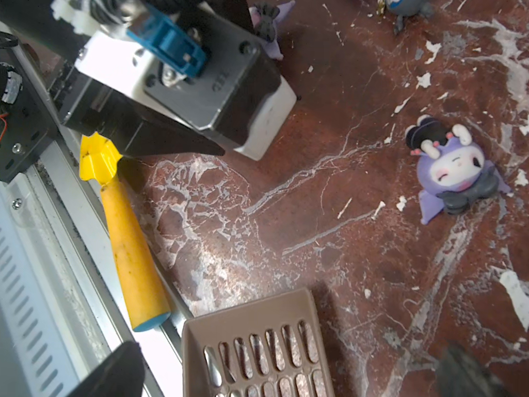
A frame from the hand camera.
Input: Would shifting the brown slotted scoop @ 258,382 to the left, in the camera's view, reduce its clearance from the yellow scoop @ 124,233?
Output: Yes.
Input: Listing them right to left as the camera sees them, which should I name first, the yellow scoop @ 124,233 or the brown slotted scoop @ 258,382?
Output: The brown slotted scoop.
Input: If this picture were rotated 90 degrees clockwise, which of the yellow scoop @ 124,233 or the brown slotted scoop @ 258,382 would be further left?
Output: The brown slotted scoop.
